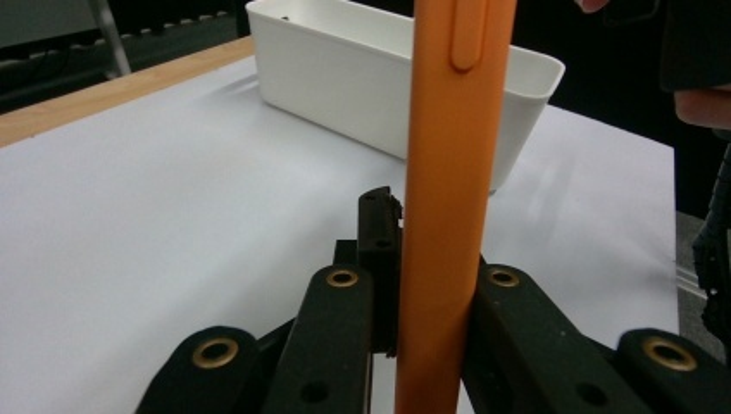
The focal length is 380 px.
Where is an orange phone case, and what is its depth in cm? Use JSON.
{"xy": [462, 26], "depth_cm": 5.1}
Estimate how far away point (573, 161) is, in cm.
37.7
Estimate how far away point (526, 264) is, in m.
0.269
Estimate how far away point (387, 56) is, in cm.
29.0
